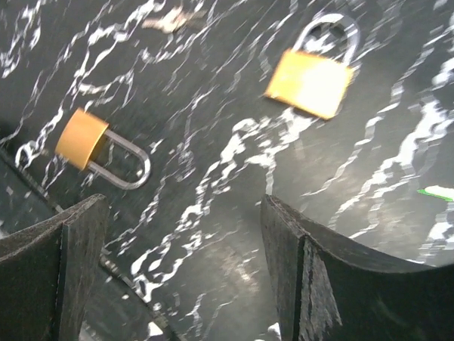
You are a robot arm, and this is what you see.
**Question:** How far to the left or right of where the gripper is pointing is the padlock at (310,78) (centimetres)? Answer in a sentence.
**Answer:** The left-right offset of the padlock at (310,78) with respect to the end effector is 11.7 centimetres to the right.

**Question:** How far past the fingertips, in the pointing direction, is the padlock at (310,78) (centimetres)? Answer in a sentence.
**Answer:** Along the tool axis, the padlock at (310,78) sits beyond the tool tip by 17.8 centimetres.

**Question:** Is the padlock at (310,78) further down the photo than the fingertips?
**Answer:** No.

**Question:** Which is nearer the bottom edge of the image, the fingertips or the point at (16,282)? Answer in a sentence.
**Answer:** The point at (16,282) is closer to the bottom edge than the fingertips.

